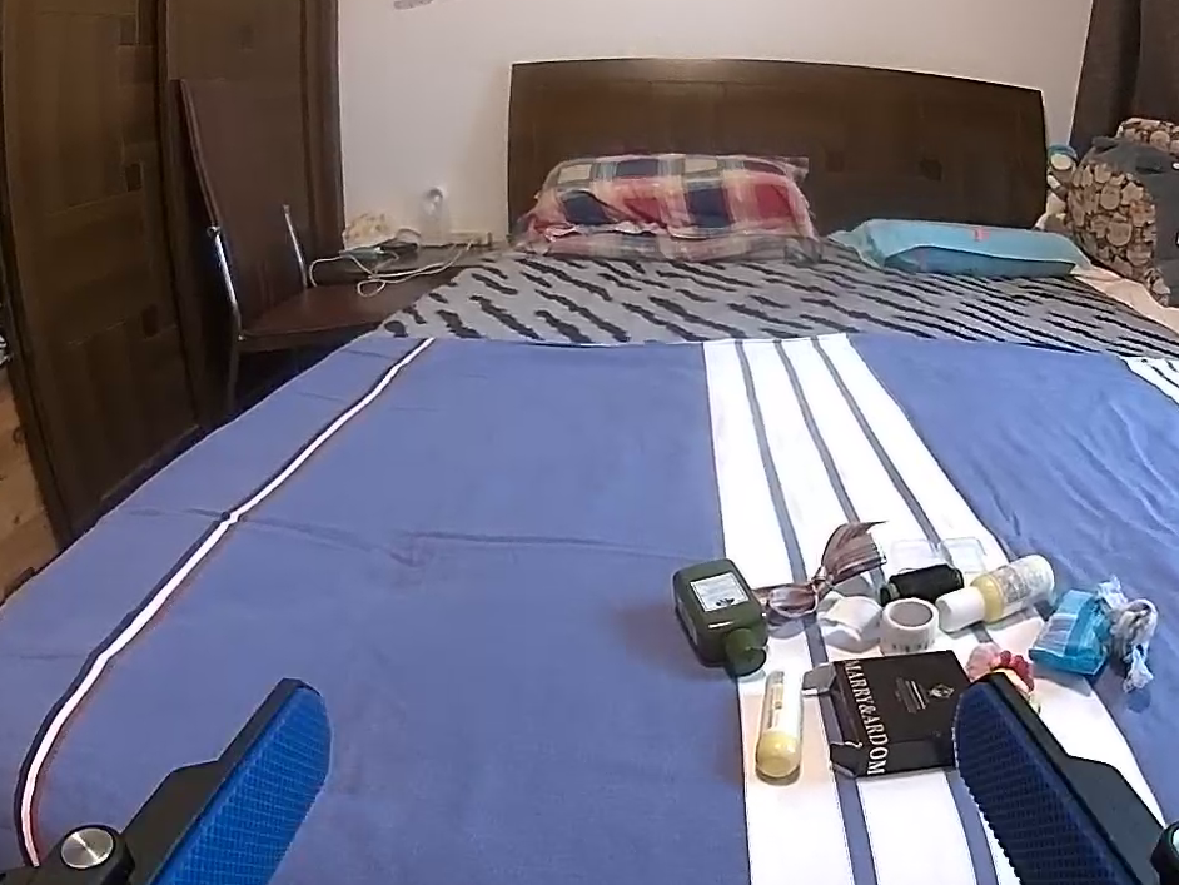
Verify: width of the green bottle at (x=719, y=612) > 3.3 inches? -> No
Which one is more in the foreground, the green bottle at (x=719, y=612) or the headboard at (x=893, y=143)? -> The green bottle
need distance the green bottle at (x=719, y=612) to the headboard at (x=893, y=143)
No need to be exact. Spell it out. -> Seventy-two inches
